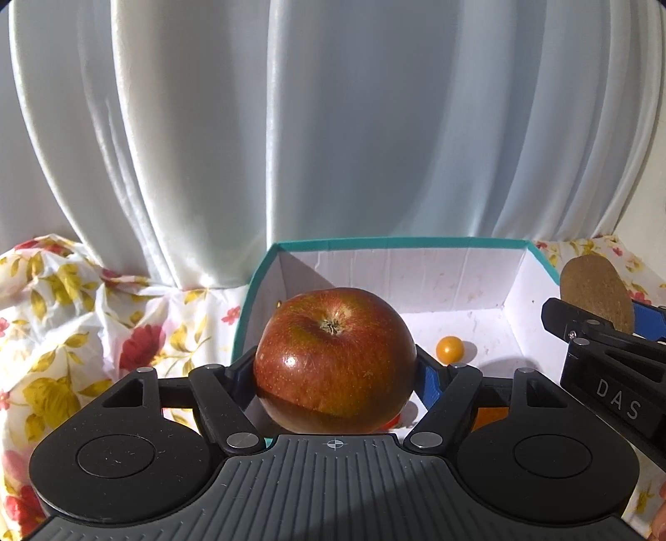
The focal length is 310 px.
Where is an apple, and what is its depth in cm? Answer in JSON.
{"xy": [336, 356], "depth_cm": 9.6}
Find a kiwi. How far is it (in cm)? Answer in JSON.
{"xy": [590, 284], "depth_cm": 12.5}
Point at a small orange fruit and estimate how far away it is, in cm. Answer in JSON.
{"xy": [449, 350], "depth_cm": 29.6}
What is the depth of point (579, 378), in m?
0.08
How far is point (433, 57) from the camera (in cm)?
27.3
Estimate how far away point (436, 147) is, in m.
0.35
